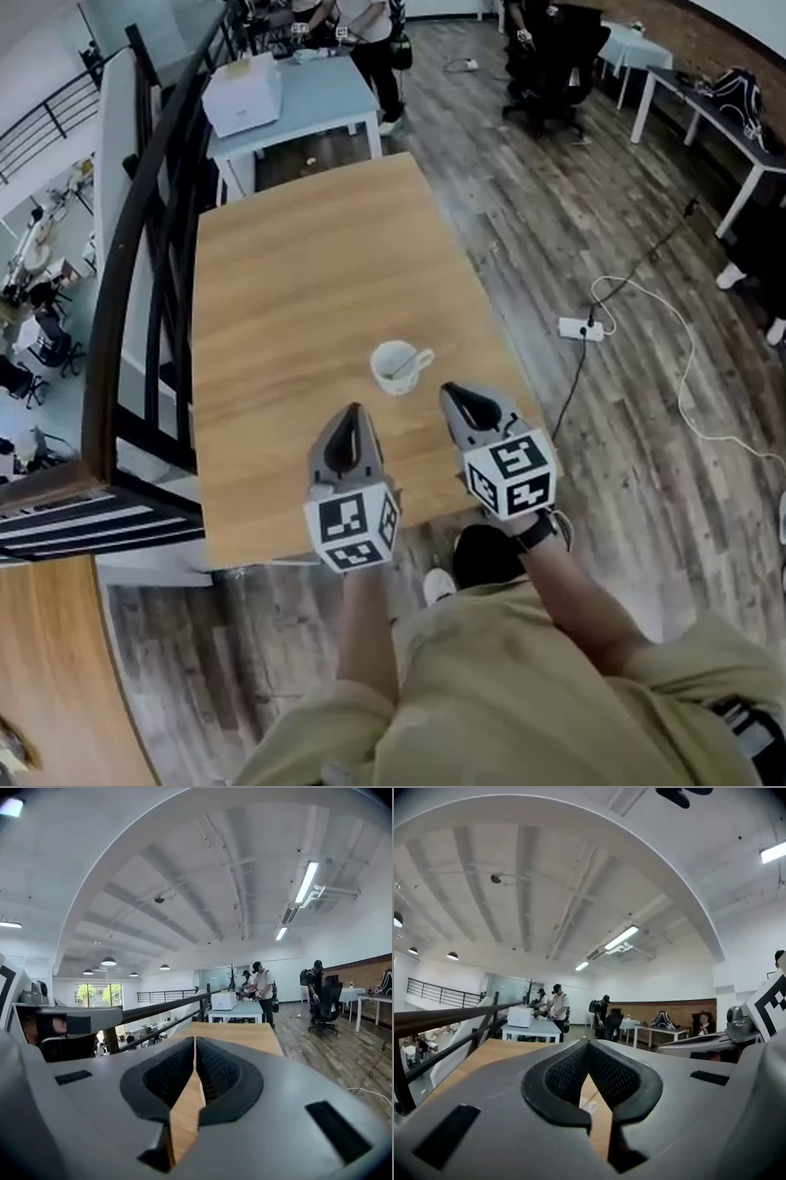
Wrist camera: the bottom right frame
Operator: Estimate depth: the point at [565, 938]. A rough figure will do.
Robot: ~13 ft
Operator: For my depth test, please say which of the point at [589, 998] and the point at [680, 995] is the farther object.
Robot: the point at [589, 998]
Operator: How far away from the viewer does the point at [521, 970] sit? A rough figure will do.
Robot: ~17 ft
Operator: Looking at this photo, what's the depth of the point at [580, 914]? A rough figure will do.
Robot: ~9 ft
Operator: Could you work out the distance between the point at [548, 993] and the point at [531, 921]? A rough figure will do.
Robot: ~11 ft
